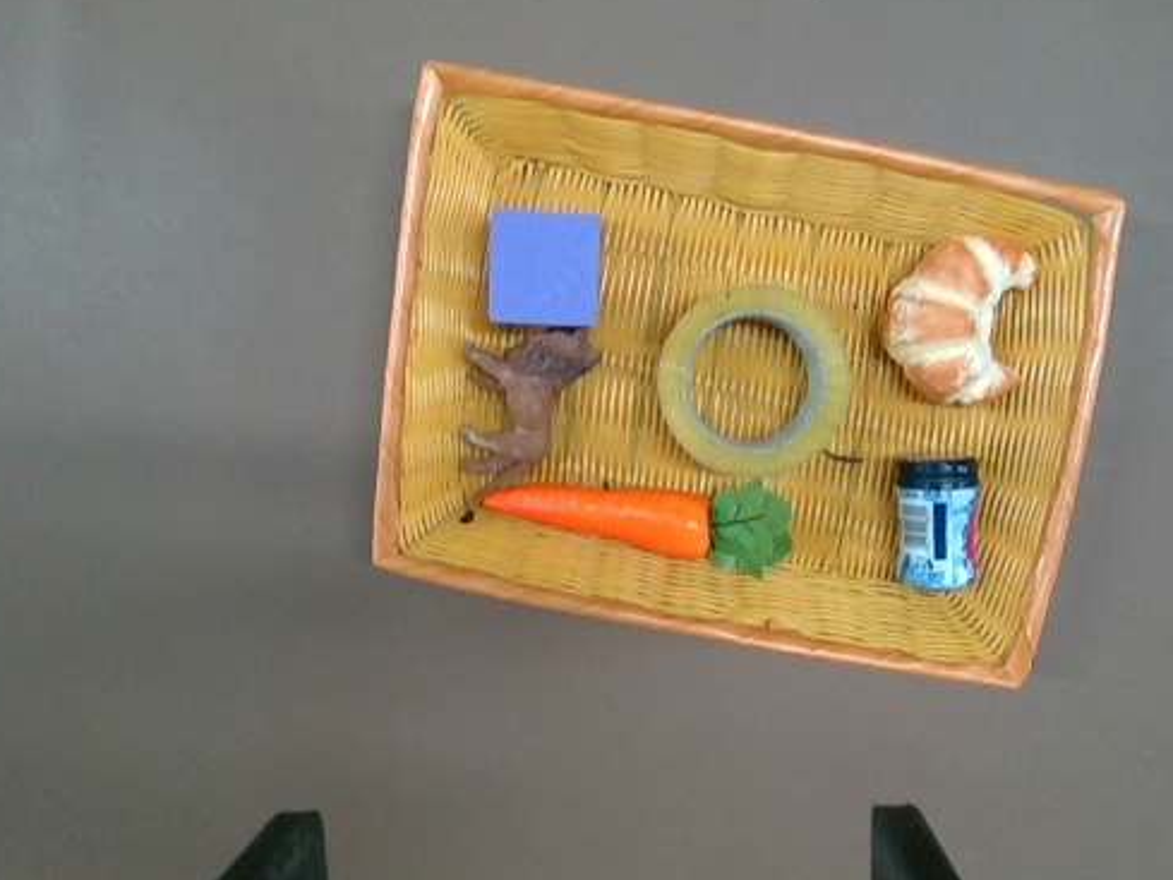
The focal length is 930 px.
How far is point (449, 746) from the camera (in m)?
0.614
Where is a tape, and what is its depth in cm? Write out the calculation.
Pixel: (783, 308)
Edges: (658, 381), (850, 381)
Span in pixels = 850 − 658 = 192 px
True span ≈ 11.1 cm
Distance from the camera = focal length × true span ÷ span in pixels = 930 × 11.1 ÷ 192 = 53.8 cm
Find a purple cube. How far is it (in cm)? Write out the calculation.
Pixel: (543, 252)
Edges: (542, 325), (546, 212)
Span in pixels = √((546 − 542)² + (325 − 212)²) = 113 px
True span ≈ 6.0 cm
Distance from the camera = focal length × true span ÷ span in pixels = 930 × 6.0 ÷ 113 = 49.4 cm
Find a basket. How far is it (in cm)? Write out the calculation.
Pixel: (713, 200)
Edges: (394, 317), (1085, 443)
Span in pixels = √((1085 − 394)² + (443 − 317)²) = 702 px
True span ≈ 39.4 cm
Distance from the camera = focal length × true span ÷ span in pixels = 930 × 39.4 ÷ 702 = 52.2 cm
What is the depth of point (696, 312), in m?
0.531
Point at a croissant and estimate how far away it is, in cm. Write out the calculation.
Pixel: (936, 327)
Edges: (943, 400), (968, 237)
Span in pixels = √((968 − 943)² + (400 − 237)²) = 165 px
True span ≈ 9.4 cm
Distance from the camera = focal length × true span ÷ span in pixels = 930 × 9.4 ÷ 165 = 53.0 cm
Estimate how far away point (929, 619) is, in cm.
57.3
